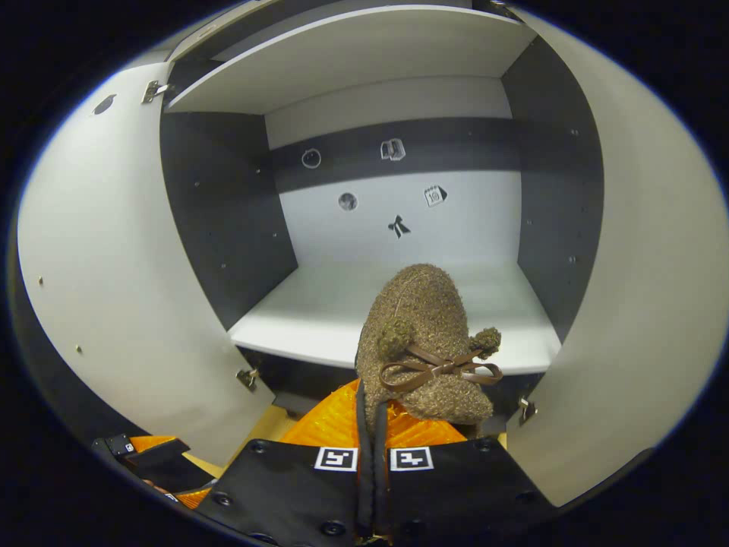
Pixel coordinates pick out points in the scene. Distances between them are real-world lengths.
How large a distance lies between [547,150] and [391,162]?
0.269 metres

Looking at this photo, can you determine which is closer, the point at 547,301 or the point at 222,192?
the point at 547,301

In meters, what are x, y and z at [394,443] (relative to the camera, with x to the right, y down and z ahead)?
(0.012, 0.077, 0.074)

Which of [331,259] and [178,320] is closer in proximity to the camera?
[178,320]

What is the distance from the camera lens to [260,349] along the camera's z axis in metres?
0.321

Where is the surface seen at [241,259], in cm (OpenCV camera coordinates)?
(-22.0, -2.9, 39.2)

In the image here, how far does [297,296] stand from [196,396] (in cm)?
27.3

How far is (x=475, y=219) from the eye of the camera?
15.91 inches

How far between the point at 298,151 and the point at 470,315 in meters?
0.464

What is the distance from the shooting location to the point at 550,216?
0.810 ft

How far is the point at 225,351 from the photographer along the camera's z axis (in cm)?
33.0

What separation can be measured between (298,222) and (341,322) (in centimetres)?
28.5

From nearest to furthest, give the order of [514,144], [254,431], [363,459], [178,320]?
1. [363,459]
2. [178,320]
3. [514,144]
4. [254,431]

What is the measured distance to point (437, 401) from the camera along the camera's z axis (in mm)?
95

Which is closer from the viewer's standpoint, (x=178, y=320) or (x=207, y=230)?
(x=178, y=320)

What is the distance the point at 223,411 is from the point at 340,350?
25.5 cm

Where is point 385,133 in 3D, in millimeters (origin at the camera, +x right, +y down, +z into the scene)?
(36, -288, 370)

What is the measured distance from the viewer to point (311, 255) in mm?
542

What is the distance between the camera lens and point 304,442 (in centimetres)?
7.2

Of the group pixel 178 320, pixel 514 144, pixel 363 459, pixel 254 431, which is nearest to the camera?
pixel 363 459

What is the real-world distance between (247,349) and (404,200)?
419 millimetres

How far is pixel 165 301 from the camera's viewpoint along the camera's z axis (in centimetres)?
24.0

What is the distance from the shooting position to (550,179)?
22.2 centimetres
